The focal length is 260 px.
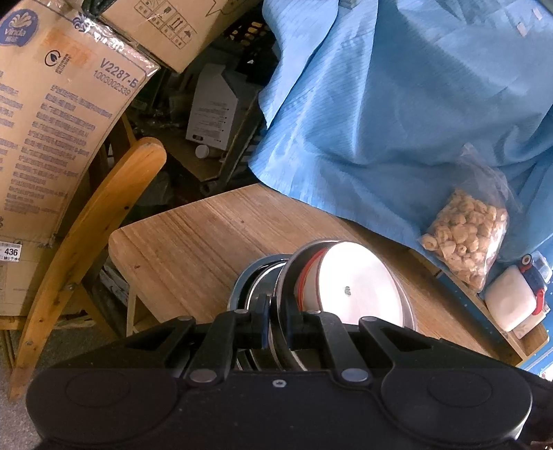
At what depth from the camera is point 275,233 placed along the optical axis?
1.046 feet

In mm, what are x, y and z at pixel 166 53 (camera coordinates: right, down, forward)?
(-129, -211, 217)

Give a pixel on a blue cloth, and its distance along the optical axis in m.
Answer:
(397, 103), 0.351 m

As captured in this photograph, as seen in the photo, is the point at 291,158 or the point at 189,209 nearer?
the point at 189,209

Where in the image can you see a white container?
(511,306)

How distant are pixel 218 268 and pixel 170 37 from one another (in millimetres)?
259

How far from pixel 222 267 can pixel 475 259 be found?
1.320ft

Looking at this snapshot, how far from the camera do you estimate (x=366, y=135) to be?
403mm

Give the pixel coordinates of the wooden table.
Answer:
[194, 238]

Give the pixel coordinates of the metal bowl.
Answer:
[406,306]

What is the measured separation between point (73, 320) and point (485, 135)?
0.894 metres

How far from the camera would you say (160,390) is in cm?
4.9

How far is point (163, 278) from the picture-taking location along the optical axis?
18.9 centimetres

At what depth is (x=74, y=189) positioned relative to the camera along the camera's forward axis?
0.775 feet

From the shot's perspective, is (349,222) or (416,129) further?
(349,222)

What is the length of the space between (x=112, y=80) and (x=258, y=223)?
0.788 feet

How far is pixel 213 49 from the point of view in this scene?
18.66 inches

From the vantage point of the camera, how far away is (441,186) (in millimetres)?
435

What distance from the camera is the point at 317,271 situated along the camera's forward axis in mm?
152

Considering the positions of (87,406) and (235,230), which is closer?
(87,406)

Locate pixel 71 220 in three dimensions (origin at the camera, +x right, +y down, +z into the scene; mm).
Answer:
(-277, -24, 262)
